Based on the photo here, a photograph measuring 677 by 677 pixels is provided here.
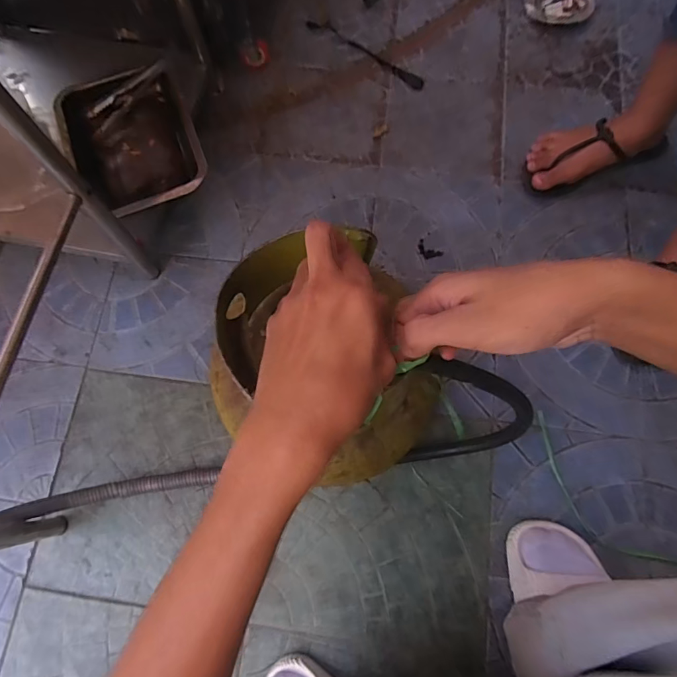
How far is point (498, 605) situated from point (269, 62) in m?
0.914

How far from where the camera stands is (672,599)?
21.2 cm

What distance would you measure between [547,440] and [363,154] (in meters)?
0.525

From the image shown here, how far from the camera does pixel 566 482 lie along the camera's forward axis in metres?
0.590

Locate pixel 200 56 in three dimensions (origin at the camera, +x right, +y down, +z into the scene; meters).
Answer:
(-0.225, -0.452, 0.718)

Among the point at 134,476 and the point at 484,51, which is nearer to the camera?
the point at 134,476

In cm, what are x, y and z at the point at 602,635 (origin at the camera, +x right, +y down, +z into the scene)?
(16.0, 18.1, 26.5)

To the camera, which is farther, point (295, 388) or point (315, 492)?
point (315, 492)

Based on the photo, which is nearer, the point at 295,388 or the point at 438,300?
the point at 295,388

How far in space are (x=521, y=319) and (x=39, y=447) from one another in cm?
65.3

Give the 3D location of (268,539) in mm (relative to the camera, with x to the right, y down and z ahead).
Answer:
(-36, 103, 216)

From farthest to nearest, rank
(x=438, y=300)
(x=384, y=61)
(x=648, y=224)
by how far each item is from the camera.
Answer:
(x=384, y=61) > (x=648, y=224) > (x=438, y=300)

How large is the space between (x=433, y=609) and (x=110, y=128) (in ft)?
2.699

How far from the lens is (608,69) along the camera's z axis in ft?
2.570

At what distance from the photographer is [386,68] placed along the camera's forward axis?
790 millimetres

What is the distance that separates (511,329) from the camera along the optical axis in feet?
0.819

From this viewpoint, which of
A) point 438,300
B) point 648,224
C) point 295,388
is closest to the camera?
point 295,388

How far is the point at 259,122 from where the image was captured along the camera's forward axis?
766 millimetres

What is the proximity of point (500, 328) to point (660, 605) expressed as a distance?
0.517 feet

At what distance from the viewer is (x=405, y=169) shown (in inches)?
29.04

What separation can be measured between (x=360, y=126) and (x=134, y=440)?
24.38 inches

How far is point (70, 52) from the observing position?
0.755 meters

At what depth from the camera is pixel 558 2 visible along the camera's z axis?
811mm
